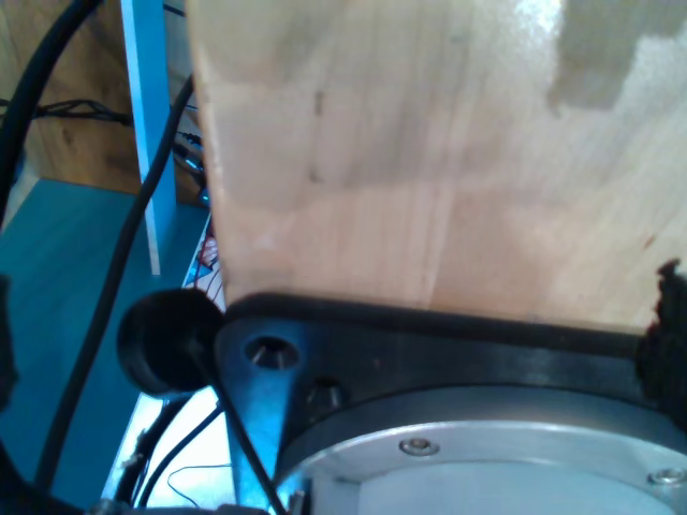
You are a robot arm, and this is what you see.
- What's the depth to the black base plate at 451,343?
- 134 millimeters
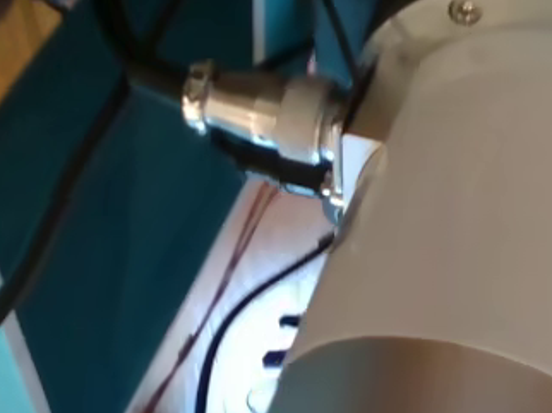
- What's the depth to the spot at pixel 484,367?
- 202 millimeters
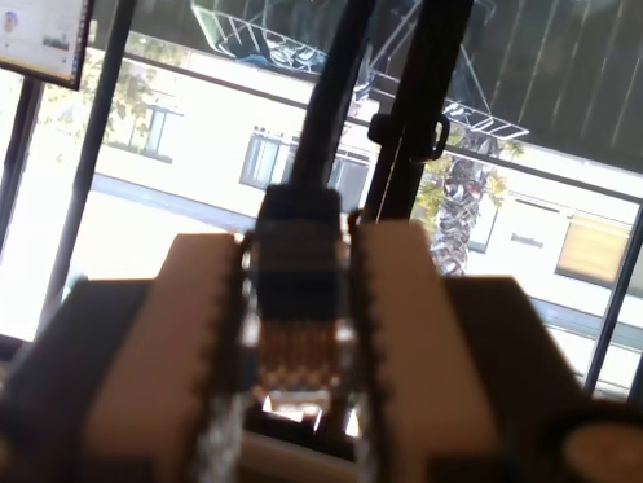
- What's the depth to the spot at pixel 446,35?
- 2468 millimeters
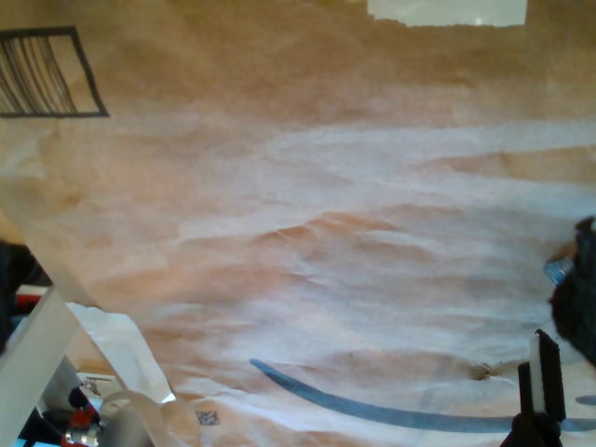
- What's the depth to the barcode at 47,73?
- 227 millimeters
